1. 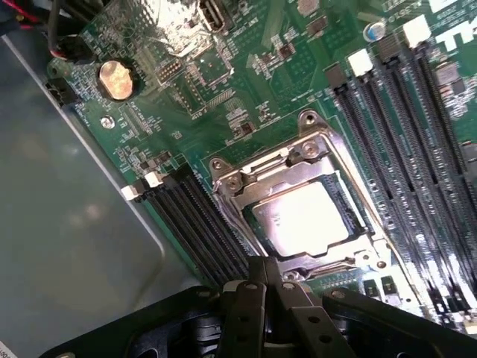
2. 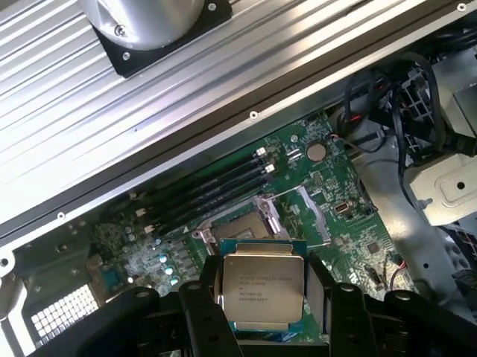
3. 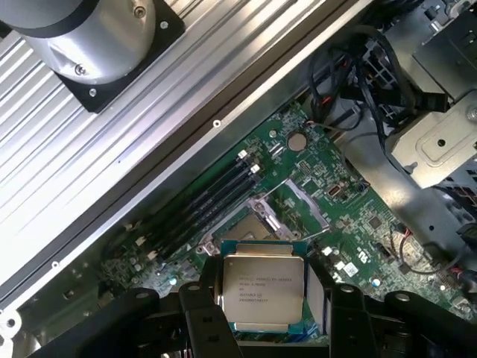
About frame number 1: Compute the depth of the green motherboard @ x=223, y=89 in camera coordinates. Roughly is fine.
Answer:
146 millimeters
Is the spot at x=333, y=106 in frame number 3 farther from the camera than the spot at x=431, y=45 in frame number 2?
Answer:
yes
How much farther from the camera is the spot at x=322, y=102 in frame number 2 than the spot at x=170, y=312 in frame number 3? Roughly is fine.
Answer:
213 millimeters
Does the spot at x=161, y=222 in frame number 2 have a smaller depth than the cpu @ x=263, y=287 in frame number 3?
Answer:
no
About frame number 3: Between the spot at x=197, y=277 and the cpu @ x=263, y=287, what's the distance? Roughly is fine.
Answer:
207 millimeters
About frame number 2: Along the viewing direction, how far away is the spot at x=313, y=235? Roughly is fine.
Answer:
323 millimeters
